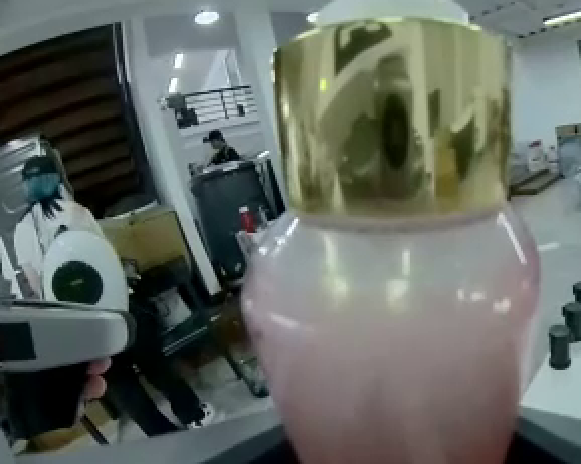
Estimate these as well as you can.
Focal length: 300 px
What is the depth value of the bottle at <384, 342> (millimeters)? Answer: 47mm or so.
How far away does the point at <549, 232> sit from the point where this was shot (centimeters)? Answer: I'd estimate 214.2cm.
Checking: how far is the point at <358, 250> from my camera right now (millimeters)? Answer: Maybe 51mm.
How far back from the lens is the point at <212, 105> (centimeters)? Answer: Estimated at 843.5cm.
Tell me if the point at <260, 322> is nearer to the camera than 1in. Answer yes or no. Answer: no
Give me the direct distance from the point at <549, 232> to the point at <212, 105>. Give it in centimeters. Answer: Close to 848.9cm.
